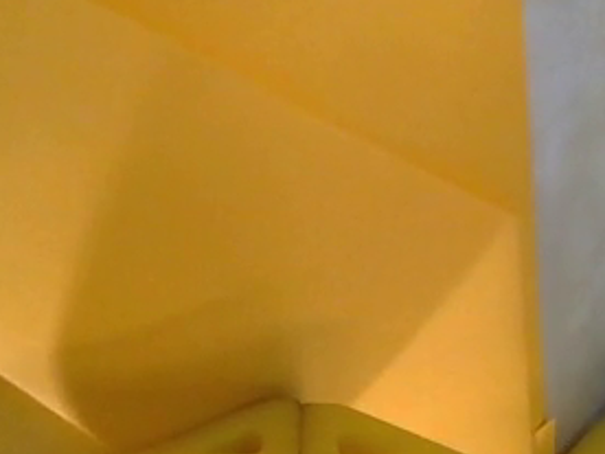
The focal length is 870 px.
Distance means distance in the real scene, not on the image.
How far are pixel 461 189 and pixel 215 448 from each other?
0.043 m

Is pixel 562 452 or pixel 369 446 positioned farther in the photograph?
pixel 562 452

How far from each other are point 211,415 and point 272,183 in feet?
0.079

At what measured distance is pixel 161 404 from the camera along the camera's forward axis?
83 mm

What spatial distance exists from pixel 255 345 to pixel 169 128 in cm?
2.6

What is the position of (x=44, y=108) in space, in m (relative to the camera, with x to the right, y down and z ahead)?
(-0.020, -0.009, 0.066)

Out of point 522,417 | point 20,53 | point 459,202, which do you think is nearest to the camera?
point 20,53

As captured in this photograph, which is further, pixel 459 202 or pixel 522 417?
pixel 522 417

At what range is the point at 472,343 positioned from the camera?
0.377ft

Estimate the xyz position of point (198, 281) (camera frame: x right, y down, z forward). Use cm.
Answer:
(-1.0, 0.5, 8.1)

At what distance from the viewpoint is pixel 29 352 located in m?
0.072

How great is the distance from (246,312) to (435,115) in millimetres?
31

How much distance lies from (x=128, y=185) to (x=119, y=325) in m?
0.013

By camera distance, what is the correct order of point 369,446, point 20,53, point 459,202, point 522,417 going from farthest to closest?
point 522,417
point 459,202
point 369,446
point 20,53

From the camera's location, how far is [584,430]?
0.150m

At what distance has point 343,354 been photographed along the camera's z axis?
9.8 centimetres

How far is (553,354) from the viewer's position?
0.135 meters

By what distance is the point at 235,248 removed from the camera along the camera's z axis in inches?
3.28

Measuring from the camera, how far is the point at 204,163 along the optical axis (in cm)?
7.8

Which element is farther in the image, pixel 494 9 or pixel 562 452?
pixel 562 452

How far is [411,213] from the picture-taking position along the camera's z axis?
0.099 metres

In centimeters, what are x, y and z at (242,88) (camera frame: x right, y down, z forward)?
(-0.6, -1.3, 7.8)

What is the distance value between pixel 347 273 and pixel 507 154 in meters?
0.029
